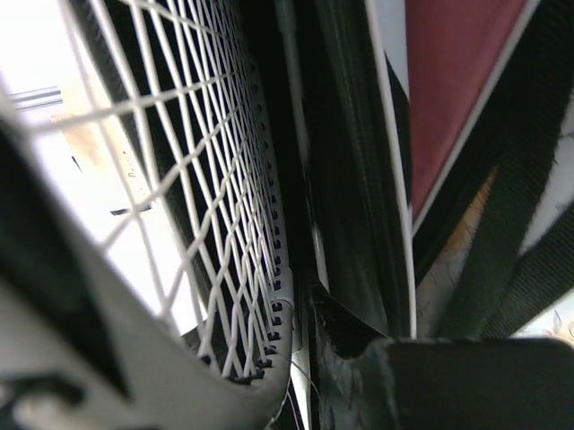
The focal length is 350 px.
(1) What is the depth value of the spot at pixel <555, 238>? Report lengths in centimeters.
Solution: 12.4
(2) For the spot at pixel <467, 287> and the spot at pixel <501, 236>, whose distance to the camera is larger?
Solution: spot at pixel <467, 287>
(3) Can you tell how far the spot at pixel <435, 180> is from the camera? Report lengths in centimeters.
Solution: 14.5
